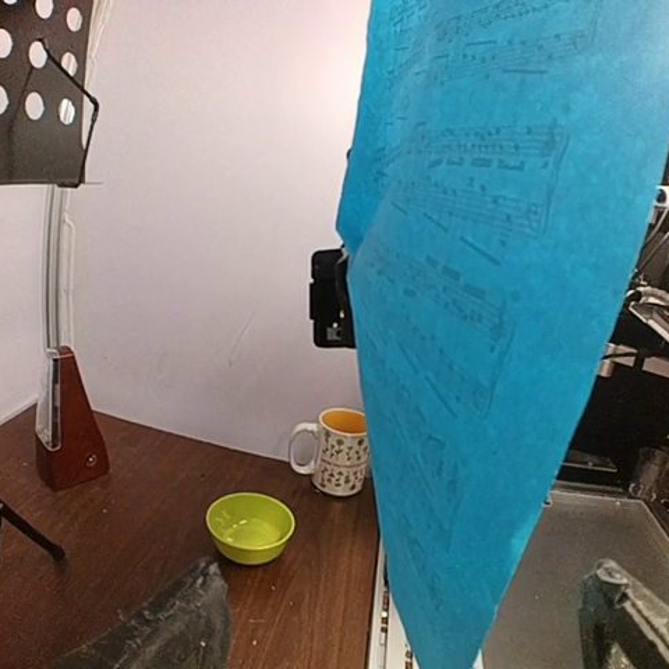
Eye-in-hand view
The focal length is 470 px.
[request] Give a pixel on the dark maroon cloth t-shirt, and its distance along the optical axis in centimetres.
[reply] Not in this picture
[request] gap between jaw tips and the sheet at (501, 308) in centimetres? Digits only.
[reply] 6.4
